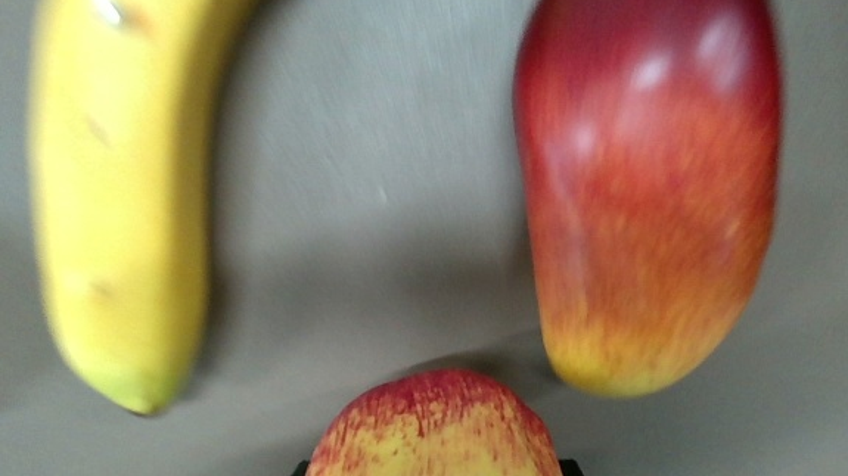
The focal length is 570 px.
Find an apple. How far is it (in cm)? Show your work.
Location: (649, 161)
Endpoints: (519, 153), (777, 153)
Apparent size = 777 − 519 = 258 px
Physical size ≈ 5.9 cm
Distance = focal length × physical size ÷ apparent size = 570 × 5.9 ÷ 258 = 13.0 cm
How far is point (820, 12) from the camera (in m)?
0.170
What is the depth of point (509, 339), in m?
0.184
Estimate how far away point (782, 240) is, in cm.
18.2
